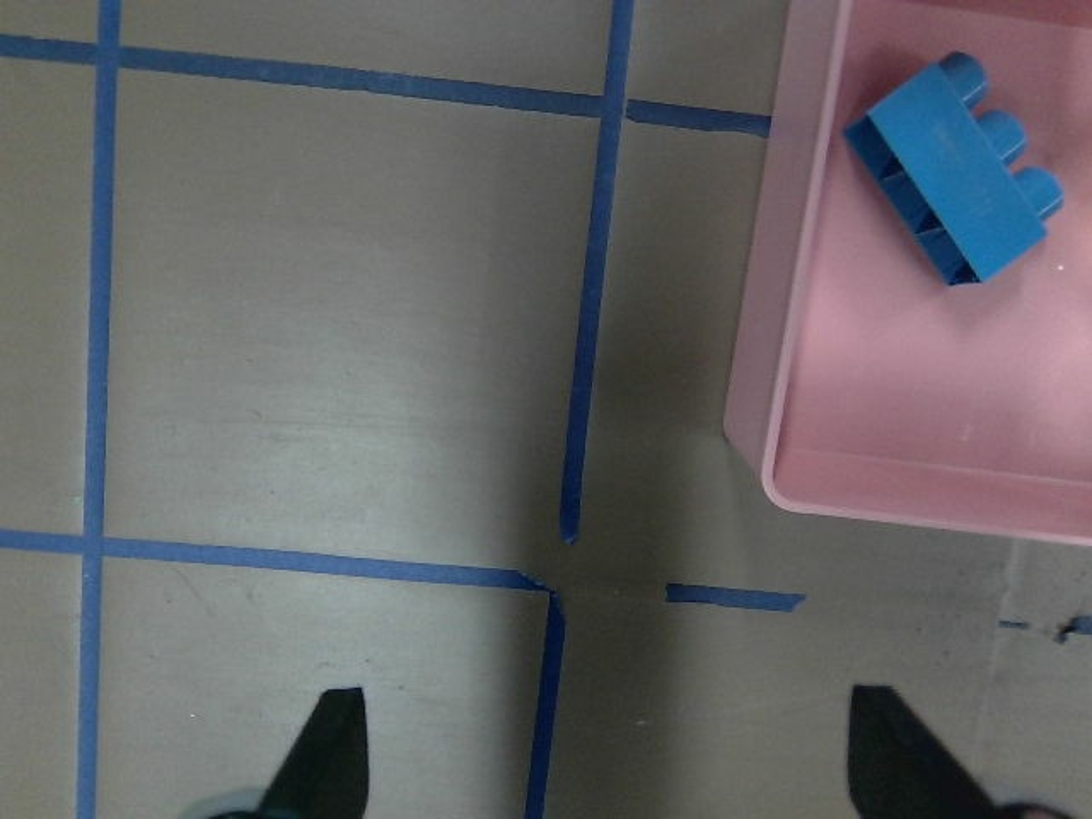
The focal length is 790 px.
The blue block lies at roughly 35.6 centimetres from the camera.
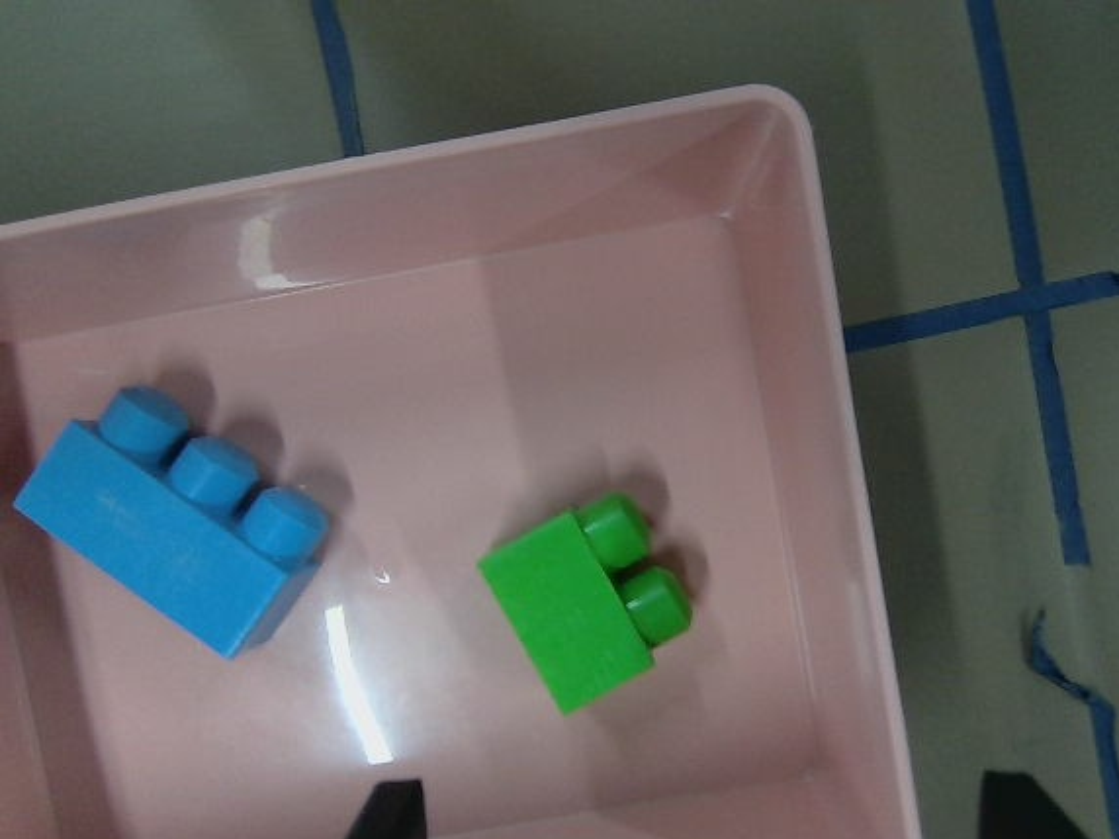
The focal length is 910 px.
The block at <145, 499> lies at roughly 31.3 centimetres from the camera.
